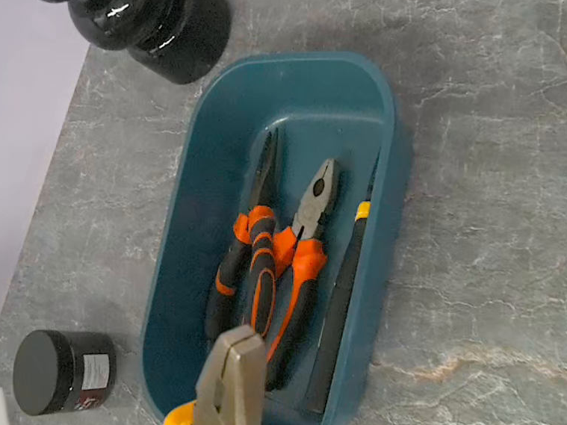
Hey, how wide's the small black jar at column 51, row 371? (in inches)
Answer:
roughly 3.4 inches
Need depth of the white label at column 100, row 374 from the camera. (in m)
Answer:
roughly 0.454 meters
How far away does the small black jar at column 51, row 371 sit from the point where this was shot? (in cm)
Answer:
roughly 42.5 centimeters
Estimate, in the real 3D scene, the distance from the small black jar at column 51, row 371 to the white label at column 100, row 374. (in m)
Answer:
roughly 0.043 meters
